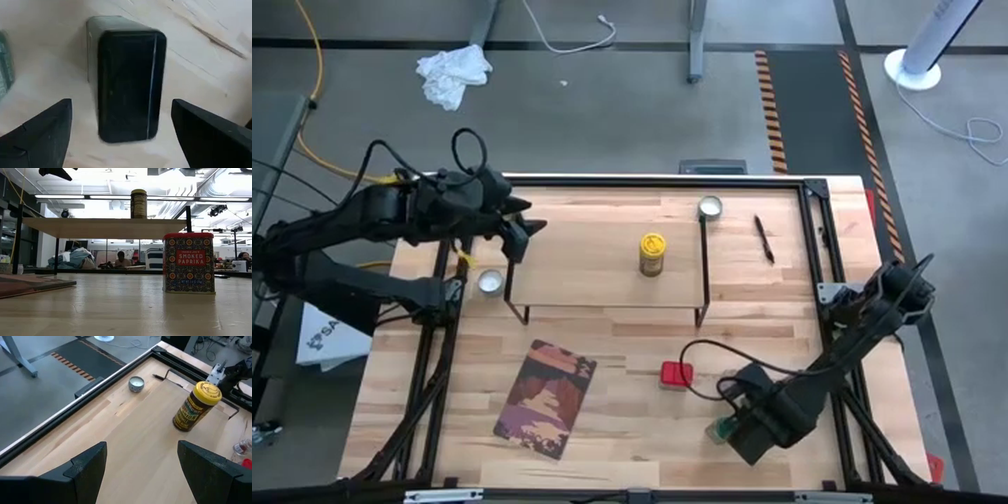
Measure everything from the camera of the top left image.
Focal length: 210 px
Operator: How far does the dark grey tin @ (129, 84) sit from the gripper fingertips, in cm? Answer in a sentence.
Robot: From the fingertips, the distance to the dark grey tin @ (129, 84) comes to 1.8 cm.
